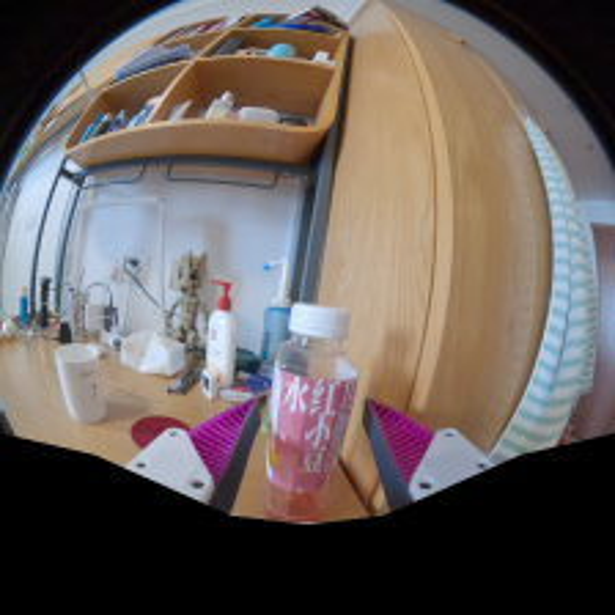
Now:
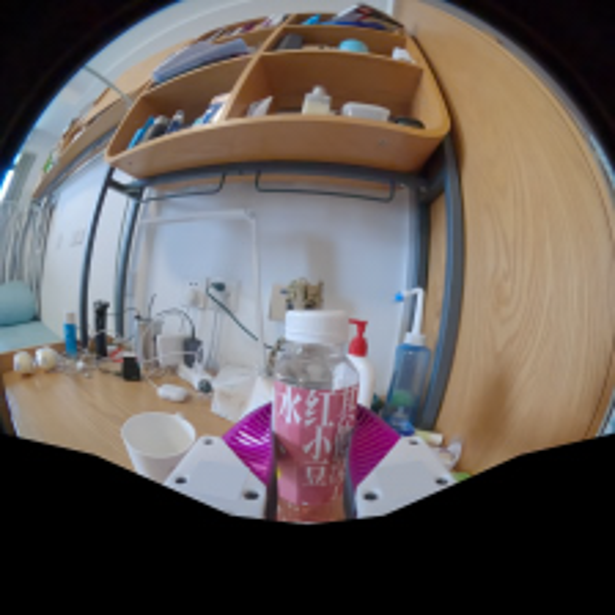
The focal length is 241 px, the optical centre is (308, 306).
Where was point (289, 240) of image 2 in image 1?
[191, 221]
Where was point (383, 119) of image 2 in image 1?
[270, 120]
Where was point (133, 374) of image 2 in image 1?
[66, 337]
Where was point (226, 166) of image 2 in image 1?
[148, 158]
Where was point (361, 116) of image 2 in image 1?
[251, 119]
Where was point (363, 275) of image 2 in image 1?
[250, 252]
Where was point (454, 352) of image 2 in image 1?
hidden
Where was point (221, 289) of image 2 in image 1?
[134, 265]
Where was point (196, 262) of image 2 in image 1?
[117, 241]
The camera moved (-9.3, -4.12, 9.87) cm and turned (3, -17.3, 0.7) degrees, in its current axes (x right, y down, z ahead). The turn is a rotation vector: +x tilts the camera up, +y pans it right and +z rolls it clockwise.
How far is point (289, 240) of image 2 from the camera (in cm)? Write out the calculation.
Same point in image 1: (191, 221)
Lens distortion: too large to triangulate
Depth: about 56.8 cm
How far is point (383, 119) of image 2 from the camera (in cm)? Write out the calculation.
Same point in image 1: (270, 120)
Lens distortion: too large to triangulate
Depth: about 29.5 cm
